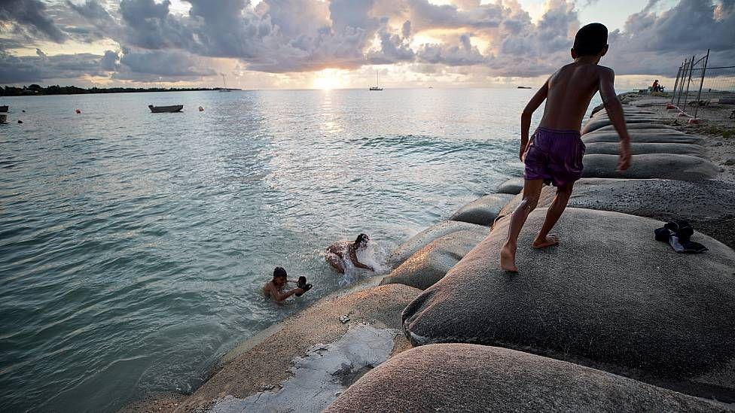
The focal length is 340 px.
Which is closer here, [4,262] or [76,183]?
[4,262]

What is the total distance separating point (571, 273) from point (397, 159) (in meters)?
18.2

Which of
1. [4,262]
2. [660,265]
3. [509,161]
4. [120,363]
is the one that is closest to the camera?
[660,265]

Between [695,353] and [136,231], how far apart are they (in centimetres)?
1163

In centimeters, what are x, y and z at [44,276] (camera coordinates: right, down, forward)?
(-711, 154, 744)

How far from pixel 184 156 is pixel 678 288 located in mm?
23524

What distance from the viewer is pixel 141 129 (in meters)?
38.4

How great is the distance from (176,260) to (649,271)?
28.6 feet

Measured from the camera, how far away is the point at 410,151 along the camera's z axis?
2383 centimetres

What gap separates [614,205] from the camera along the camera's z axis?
5527 millimetres

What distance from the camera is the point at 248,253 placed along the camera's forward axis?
836 cm

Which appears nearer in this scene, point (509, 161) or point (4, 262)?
point (4, 262)

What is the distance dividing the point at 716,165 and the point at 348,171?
43.6 feet

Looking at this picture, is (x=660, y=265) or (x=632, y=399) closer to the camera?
(x=632, y=399)

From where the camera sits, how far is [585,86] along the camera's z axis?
3096 mm

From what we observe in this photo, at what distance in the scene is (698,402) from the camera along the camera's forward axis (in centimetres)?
191

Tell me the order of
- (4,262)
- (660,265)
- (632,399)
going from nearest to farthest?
(632,399), (660,265), (4,262)

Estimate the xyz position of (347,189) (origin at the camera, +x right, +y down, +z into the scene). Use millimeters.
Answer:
(-830, -720, 14070)

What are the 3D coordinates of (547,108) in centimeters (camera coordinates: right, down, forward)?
(180, -98, 339)

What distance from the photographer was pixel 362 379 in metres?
2.31

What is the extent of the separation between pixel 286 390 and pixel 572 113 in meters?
3.84

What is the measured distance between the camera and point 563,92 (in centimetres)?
323

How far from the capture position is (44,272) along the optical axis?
7590 mm
